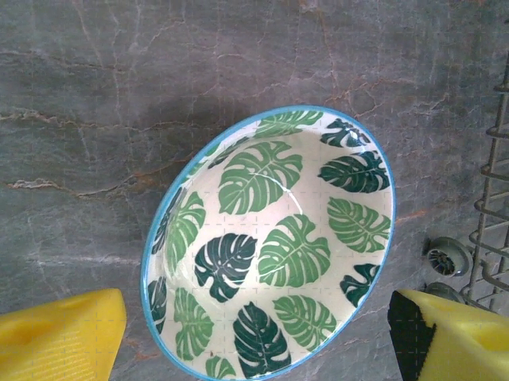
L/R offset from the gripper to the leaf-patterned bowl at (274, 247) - right: 1.1 centimeters
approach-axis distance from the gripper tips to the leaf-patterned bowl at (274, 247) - 8.0 centimeters
